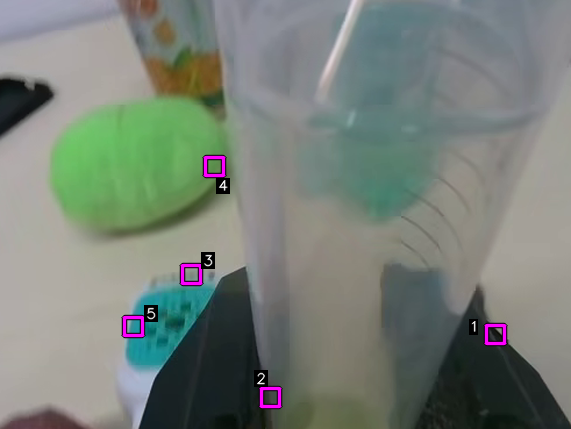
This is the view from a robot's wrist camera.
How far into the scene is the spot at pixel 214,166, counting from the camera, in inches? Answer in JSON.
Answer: {"result_in": 10.7}
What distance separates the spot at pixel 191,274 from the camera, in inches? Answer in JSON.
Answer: {"result_in": 7.7}
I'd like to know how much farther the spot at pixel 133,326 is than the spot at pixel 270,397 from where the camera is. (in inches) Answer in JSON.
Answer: {"result_in": 4.4}
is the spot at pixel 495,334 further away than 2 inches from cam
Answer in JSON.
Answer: {"result": true}
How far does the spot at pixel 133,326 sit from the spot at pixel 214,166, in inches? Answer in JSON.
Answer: {"result_in": 4.6}
